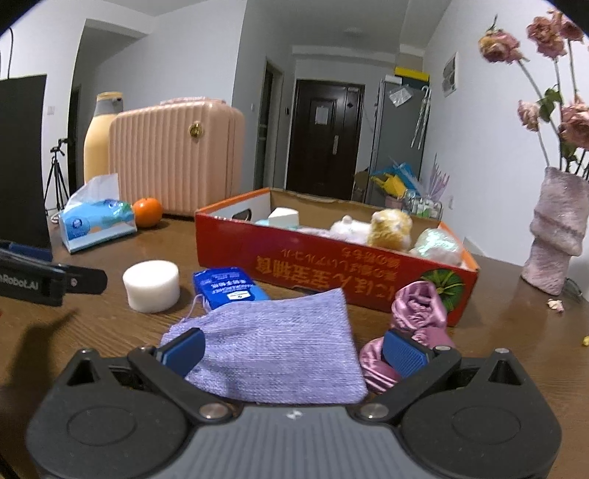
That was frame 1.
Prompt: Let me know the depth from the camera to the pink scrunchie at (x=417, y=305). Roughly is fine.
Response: 22 centimeters

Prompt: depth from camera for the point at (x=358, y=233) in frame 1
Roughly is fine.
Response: 39 centimeters

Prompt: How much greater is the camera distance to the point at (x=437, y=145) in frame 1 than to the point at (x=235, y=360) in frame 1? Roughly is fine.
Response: 184 centimeters

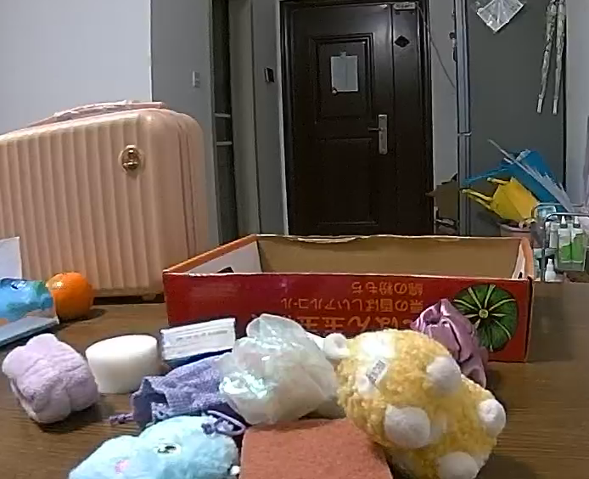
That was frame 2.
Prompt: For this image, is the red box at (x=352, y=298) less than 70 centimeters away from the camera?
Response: yes

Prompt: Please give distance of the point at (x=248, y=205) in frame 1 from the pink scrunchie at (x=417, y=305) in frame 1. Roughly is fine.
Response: 31 centimeters

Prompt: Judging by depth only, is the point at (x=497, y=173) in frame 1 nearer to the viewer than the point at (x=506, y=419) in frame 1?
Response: no

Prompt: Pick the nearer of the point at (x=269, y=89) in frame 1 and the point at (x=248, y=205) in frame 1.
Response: the point at (x=248, y=205) in frame 1

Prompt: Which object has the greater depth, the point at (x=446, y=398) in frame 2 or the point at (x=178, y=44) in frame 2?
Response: the point at (x=178, y=44) in frame 2

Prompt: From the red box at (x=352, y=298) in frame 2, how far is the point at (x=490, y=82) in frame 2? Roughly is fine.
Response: 282 centimeters

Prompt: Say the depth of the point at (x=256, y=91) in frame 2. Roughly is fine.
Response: 450 centimeters

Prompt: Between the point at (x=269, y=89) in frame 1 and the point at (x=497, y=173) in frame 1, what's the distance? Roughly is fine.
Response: 351 centimeters

